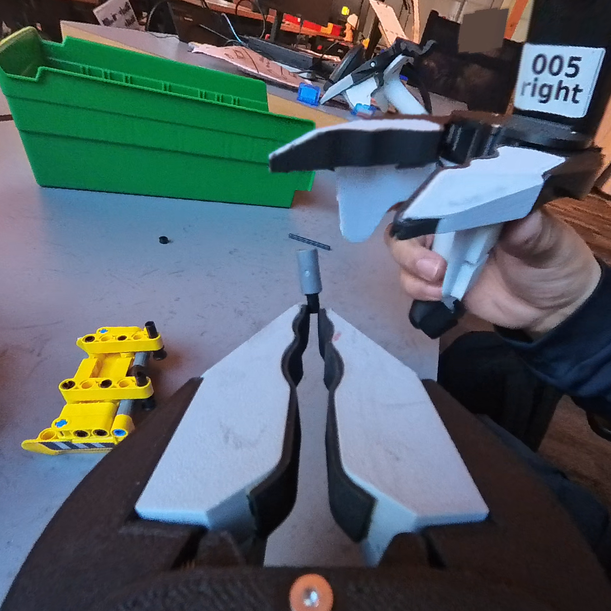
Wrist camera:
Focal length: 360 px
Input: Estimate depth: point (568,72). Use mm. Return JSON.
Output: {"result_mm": 190}
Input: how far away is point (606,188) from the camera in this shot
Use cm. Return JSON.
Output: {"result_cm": 466.7}
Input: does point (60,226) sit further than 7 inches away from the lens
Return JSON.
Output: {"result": true}
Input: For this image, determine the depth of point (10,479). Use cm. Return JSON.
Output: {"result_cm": 15.6}
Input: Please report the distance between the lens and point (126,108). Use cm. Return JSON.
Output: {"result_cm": 35.9}
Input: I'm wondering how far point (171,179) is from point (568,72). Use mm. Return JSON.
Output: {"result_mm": 353}
